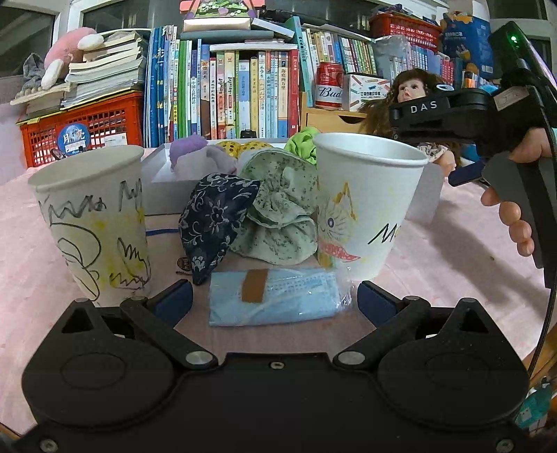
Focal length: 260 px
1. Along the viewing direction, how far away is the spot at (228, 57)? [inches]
about 20.0 in
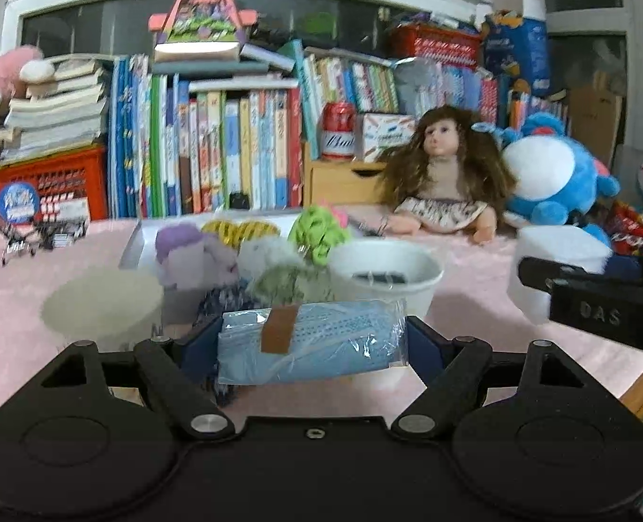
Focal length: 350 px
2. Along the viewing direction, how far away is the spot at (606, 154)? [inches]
about 24.7 in
